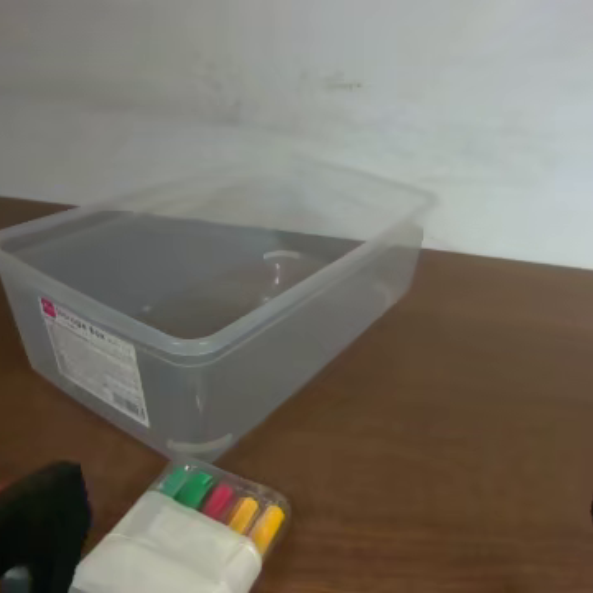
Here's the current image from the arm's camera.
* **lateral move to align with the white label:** 13.9 centimeters left
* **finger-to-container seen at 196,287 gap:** 42.4 centimeters
